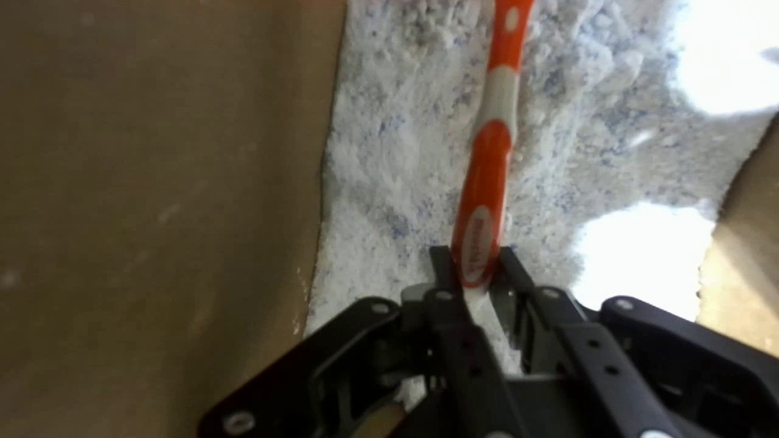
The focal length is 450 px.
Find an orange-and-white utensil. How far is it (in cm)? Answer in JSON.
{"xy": [482, 199], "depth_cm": 14.8}
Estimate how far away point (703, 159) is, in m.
0.174
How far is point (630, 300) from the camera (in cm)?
12.1
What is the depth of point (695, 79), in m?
0.161
